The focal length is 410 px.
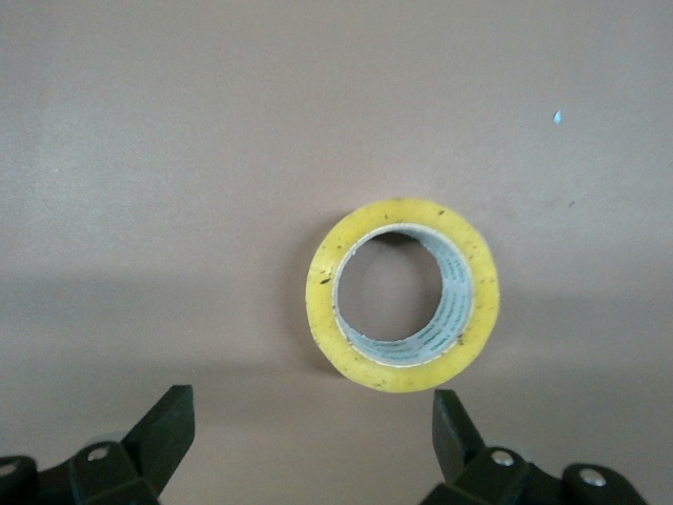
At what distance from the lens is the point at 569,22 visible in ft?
0.911

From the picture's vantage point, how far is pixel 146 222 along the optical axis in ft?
0.857

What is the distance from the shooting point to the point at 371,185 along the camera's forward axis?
271 millimetres

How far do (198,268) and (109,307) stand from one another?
0.202ft

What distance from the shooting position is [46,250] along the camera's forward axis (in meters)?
0.257

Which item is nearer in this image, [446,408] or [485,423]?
[446,408]

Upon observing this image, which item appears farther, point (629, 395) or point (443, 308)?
point (629, 395)

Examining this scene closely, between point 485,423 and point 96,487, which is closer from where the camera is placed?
point 96,487

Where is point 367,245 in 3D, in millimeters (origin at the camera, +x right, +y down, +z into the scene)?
(18, -8, 272)

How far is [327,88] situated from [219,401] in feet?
0.714

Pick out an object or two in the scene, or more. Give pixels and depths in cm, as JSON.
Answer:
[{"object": "roll", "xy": [402, 307], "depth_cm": 27.6}]

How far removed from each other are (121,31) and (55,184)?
0.348ft

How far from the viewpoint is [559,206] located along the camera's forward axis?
0.923 ft

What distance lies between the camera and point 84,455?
0.342 feet

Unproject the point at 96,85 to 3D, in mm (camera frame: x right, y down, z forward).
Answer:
(-154, -109, 256)

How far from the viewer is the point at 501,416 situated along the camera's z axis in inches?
11.13

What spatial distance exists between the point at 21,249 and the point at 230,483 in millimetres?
203

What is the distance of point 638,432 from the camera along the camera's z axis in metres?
0.291
